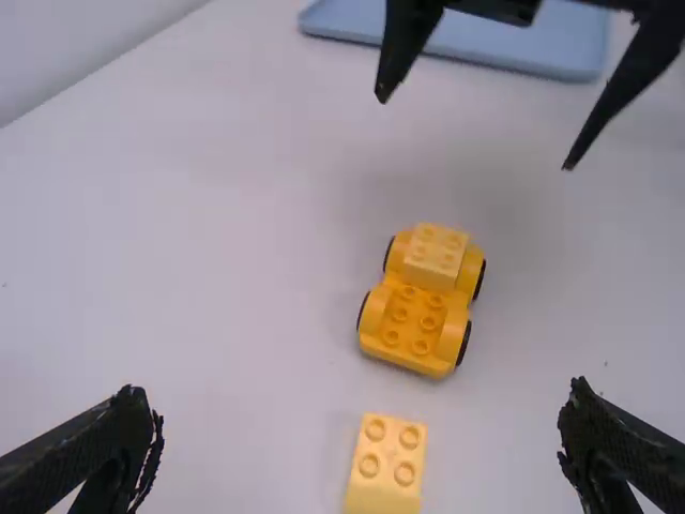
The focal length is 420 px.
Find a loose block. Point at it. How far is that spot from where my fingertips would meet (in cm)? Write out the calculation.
Where the fingertips would meet: pixel (353, 412), depth ~ 9.5 cm
Loose block: pixel (386, 466), depth ~ 18.4 cm
Forward = object depth - fingertip depth = 18.4 - 9.5 = 8.9 cm
Right of the fingertips ~ 1.5 cm
Down from the fingertips ~ 5.6 cm
Straight-line distance = sqrt(forward**2 + right**2 + down**2) = sqrt(8.9**2 + 1.5**2 + 5.6**2) = 10.6 cm
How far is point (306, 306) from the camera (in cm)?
26.4
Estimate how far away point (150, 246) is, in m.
0.299
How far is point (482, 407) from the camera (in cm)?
22.0
